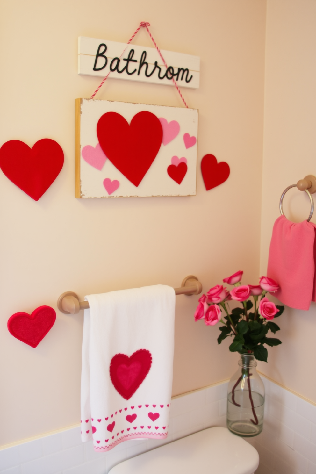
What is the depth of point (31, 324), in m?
0.99
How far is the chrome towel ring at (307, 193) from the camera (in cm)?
113.4
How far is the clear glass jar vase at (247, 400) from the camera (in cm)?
129.6
